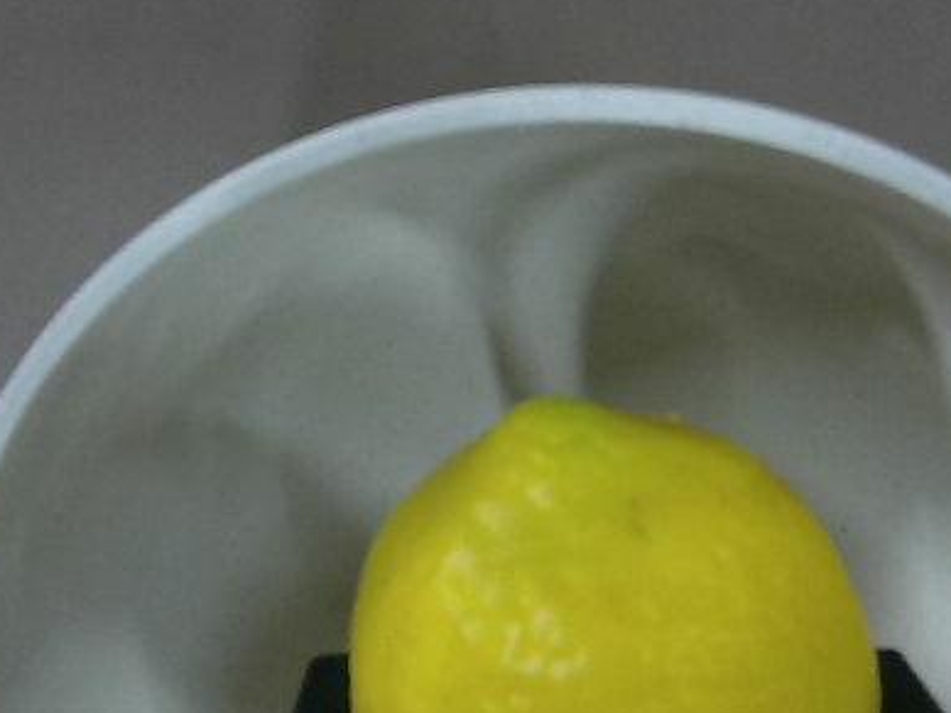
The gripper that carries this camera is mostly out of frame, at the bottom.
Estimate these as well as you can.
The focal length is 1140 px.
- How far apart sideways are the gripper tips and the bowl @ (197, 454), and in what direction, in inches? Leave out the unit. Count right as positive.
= -2.5
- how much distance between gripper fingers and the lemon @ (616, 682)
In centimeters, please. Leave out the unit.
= 3.6
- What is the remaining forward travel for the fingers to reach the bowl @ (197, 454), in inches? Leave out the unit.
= 1.0
